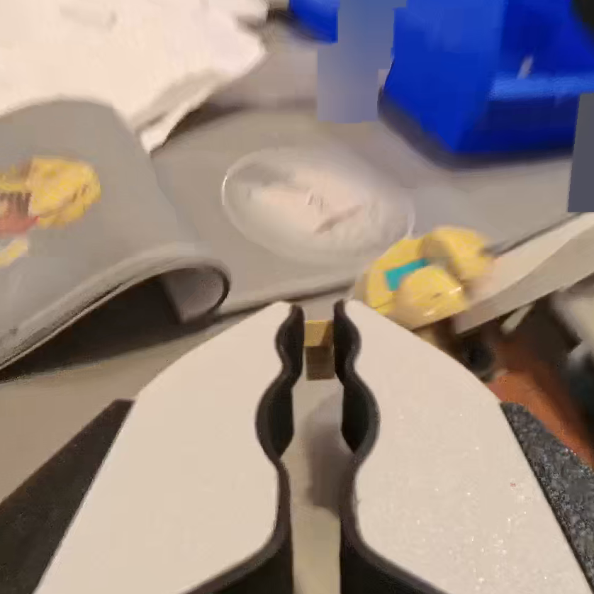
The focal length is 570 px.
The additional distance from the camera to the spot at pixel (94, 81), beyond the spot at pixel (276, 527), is 0.28 meters.
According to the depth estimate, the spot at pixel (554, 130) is 0.42 meters from the camera.
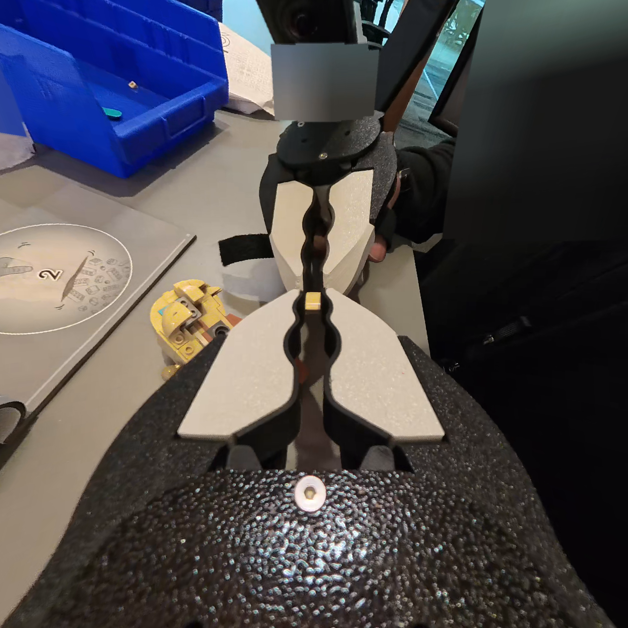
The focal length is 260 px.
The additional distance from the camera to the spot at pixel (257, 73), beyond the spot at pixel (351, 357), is 0.32 meters.
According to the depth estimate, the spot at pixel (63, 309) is 0.19 meters from the camera.
